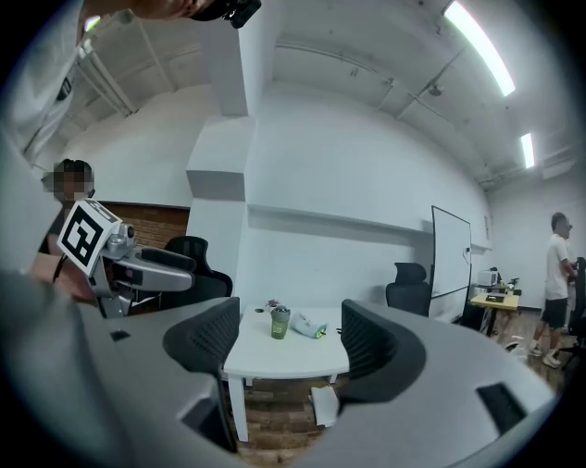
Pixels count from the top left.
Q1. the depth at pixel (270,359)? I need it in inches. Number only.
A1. 16.6

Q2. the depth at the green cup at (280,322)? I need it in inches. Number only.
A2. 22.2

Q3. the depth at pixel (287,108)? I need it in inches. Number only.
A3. 41.9

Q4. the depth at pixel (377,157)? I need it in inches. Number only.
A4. 45.4

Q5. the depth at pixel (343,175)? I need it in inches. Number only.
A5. 41.7

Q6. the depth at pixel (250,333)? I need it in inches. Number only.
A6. 22.6

